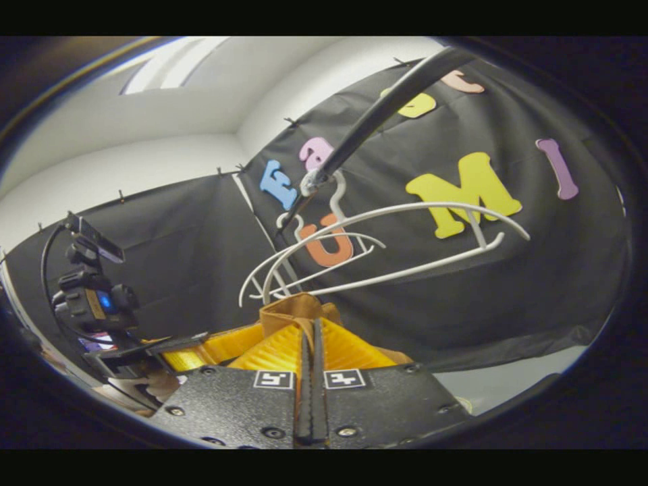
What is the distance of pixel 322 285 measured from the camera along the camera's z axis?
3.624ft

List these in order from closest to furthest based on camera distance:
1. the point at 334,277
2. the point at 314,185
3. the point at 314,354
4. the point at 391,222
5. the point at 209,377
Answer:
the point at 209,377
the point at 314,354
the point at 314,185
the point at 391,222
the point at 334,277

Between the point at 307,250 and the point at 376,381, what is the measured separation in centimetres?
103.4

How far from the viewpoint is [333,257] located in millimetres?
1005

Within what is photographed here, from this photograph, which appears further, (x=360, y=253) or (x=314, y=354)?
(x=360, y=253)

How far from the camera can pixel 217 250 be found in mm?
964

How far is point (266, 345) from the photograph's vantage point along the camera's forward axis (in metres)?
0.099

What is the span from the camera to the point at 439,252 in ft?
2.218

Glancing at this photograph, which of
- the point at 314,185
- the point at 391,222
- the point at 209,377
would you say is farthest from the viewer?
the point at 391,222

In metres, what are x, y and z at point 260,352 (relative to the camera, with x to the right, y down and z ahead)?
(-0.034, 0.067, 0.092)

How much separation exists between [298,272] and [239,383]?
1131mm

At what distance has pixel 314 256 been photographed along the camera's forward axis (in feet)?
3.522

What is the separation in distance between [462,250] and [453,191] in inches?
9.61

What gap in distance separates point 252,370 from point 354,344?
60mm

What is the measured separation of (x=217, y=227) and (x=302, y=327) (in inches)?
40.15

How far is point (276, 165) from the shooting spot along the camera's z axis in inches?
38.24

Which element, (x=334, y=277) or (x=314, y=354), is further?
(x=334, y=277)

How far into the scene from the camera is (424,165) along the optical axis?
0.572 meters

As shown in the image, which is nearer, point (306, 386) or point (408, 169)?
point (306, 386)

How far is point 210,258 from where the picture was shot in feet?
3.145

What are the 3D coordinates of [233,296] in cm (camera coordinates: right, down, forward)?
(-47.9, 31.9, 98.1)

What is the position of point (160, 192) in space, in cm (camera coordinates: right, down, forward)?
(-96.9, -38.1, 88.6)

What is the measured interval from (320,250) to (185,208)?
2.606 feet
